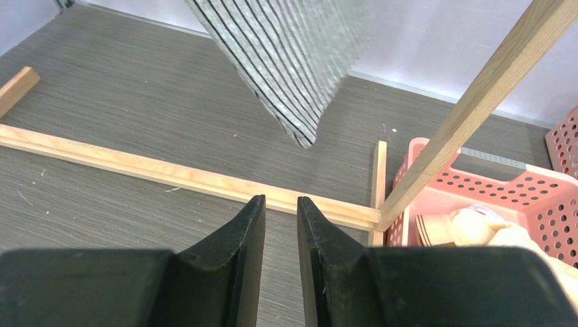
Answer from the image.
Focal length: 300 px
<question>So is point 144,173 further from the camera than 60 cm, would you say?</question>
<answer>No.</answer>
<question>Which is closer to the camera if you compare point 474,220 and point 371,188?</question>
<answer>point 474,220</answer>
<question>Along the viewing direction, how far away is point 225,117, in cm? Just the number.</question>
<answer>48.5</answer>
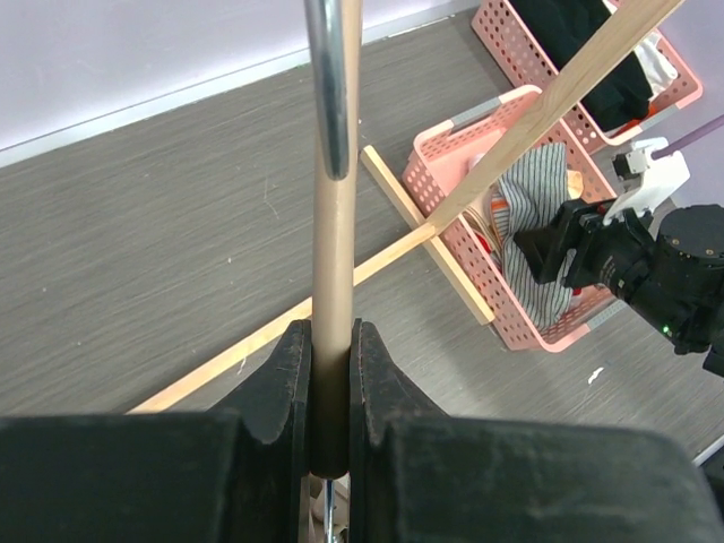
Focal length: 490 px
<question>So is point 602,249 further from the camera than 20 cm, would you say?</question>
<answer>Yes.</answer>
<question>Which is closer to the camera if you compare point 17,181 and point 645,273?</question>
<answer>point 645,273</answer>
<question>Along the viewing direction, how far away is point 40,313, in cm? Just the number.</question>
<answer>50.6</answer>
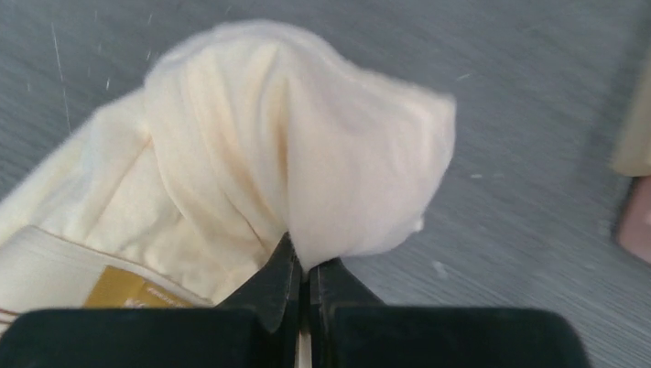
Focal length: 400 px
<question>So is point 11,222 further from the camera than 31 cm, would you say?</question>
<answer>No.</answer>
<question>Which is closer to the camera if you compare point 291,94 and point 479,254?</question>
<answer>point 291,94</answer>
<question>Along the viewing direction, how far away is point 200,115, in cm? Just the number.</question>
<answer>14.6</answer>
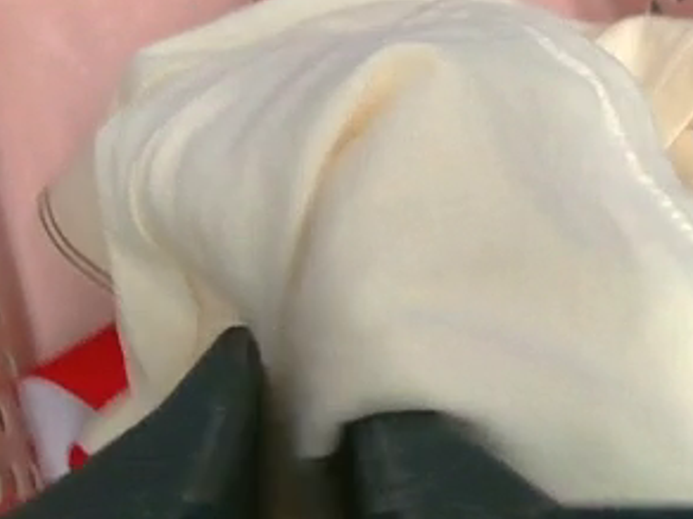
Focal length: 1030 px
<question>So is point 444,347 further from the camera than 20 cm, would you say?</question>
<answer>No.</answer>
<question>Which is closer to the camera if you compare point 622,1 and point 376,238?</question>
<answer>point 376,238</answer>
<question>Along the viewing direction, how far away is point 212,453, in cm? Just the number.</question>
<answer>9.6</answer>
